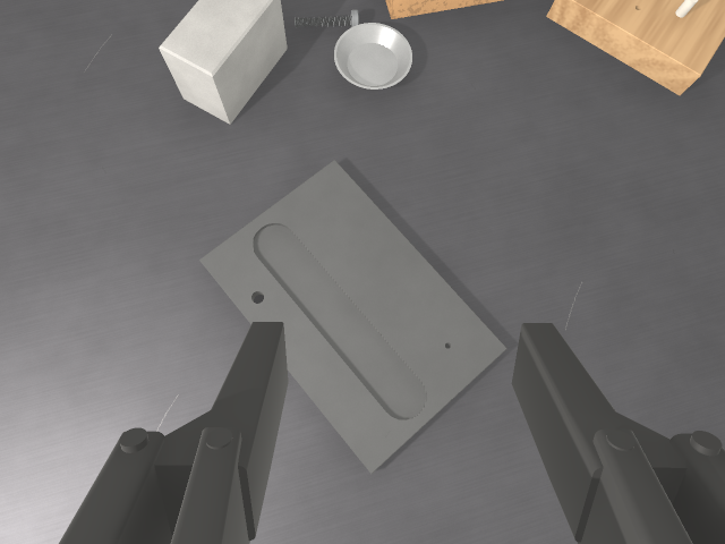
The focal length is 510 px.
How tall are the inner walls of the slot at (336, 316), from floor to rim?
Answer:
about 0.4cm
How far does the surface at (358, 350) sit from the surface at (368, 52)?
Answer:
about 23.6cm
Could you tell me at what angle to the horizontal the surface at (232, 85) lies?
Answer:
about 90 degrees
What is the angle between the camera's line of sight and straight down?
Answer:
about 16 degrees
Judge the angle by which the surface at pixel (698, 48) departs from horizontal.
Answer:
about 0 degrees
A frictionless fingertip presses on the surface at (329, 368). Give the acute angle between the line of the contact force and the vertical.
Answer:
about 0 degrees
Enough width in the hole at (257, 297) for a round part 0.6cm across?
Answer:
yep
